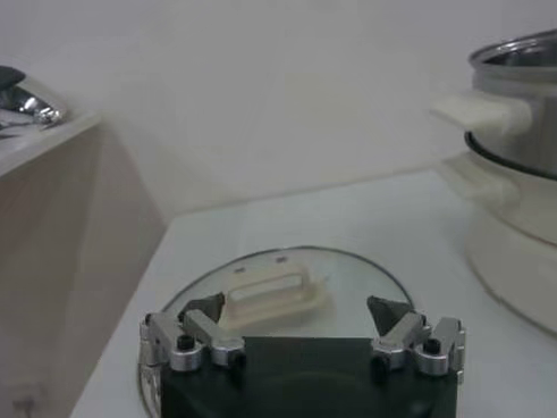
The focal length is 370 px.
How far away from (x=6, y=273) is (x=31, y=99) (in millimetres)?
401

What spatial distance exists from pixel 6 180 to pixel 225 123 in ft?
1.35

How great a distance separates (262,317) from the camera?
36.2 cm

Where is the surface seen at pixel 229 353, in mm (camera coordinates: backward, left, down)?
(-151, 20, 59)

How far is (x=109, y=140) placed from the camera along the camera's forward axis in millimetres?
642

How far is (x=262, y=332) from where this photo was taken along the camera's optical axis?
37.3 centimetres

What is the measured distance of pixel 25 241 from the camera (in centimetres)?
72.3

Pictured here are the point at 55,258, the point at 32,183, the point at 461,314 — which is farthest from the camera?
the point at 55,258

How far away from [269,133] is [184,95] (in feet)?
0.49

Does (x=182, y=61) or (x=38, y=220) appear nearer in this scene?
(x=182, y=61)

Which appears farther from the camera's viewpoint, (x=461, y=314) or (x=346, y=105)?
(x=346, y=105)

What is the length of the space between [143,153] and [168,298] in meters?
0.29

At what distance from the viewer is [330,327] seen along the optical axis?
0.37 m

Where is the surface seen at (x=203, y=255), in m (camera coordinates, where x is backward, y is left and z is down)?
(-0.543, 0.108, 0.067)

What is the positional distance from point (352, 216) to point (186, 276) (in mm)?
253

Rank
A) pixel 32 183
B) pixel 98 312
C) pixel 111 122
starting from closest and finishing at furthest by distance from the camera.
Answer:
pixel 111 122 < pixel 32 183 < pixel 98 312

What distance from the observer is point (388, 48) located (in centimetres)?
57.3

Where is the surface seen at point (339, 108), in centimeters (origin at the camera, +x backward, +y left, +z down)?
(-61.4, -10.1, -16.5)

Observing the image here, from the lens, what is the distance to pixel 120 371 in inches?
14.66

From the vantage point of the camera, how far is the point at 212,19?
1.840ft

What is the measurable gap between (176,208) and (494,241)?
1.728 ft

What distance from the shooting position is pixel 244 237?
56.4 cm

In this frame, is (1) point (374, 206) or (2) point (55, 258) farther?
(2) point (55, 258)
